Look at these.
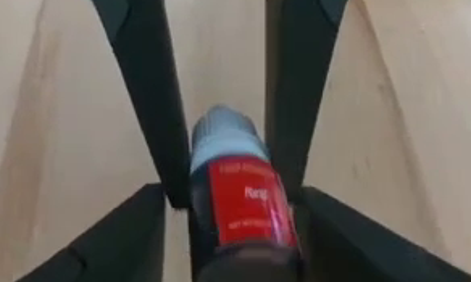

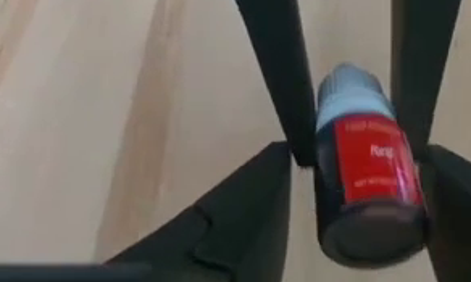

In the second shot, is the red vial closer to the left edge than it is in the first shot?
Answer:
no
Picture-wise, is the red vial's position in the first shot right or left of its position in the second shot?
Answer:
left
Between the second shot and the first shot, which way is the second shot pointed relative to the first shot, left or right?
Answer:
left
